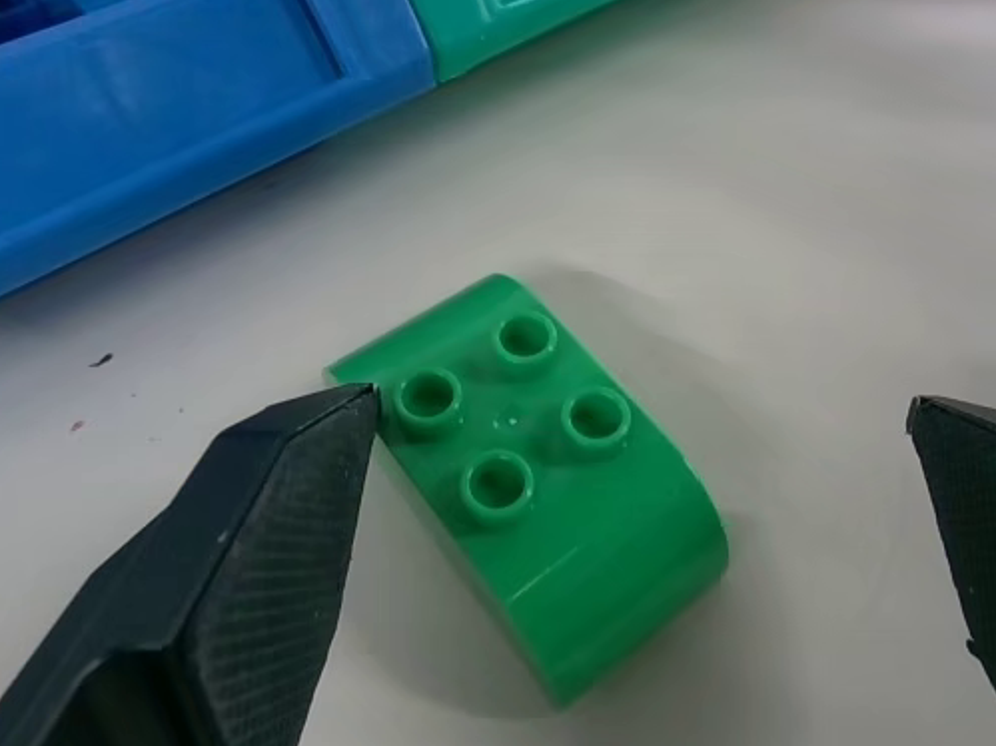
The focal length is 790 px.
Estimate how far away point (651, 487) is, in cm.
11.0
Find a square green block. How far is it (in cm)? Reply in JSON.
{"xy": [581, 525], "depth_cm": 10.7}
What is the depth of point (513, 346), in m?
0.124
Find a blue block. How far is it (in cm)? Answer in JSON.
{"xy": [66, 172], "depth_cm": 11.9}
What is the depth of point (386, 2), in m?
0.138
